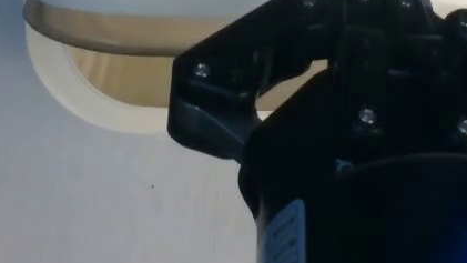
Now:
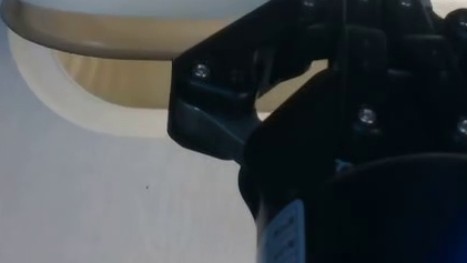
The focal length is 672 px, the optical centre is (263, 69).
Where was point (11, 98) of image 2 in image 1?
[22, 98]
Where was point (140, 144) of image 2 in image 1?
[144, 144]
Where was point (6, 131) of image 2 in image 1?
[16, 130]
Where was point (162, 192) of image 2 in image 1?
[165, 190]
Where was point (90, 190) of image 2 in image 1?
[96, 188]
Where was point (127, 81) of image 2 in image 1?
[134, 81]
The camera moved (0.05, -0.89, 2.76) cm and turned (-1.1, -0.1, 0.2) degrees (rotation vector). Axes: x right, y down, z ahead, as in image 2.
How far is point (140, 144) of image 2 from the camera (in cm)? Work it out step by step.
Same point in image 1: (144, 144)
Lens distortion: small
Without the rotation = (144, 144) rotated by (1.1, 0.1, -0.2) degrees = (146, 131)
Parallax in y = 131 − 144 = -13 px
Pixels from centre = 131 − 69 = 62 px
Depth = (focal length × move down − pixels from centre × move ahead) / parallax = (672 × (-0.89) − 62 × 2.76) / (-13) = (-598.08 − 171.12) / (-13) = -769.2 / (-13) = 59.2 cm
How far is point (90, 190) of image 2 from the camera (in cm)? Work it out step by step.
Same point in image 1: (96, 188)
Lens distortion: small
Without the rotation = (96, 188) rotated by (1.1, 0.1, -0.2) degrees = (98, 175)
Parallax in y = 175 − 190 = -15 px
Pixels from centre = 175 − 69 = 106 px
Depth = (focal length × move down − pixels from centre × move ahead) / parallax = (672 × (-0.89) − 106 × 2.76) / (-15) = (-598.08 − 292.56) / (-15) = -890.64 / (-15) = 59.4 cm
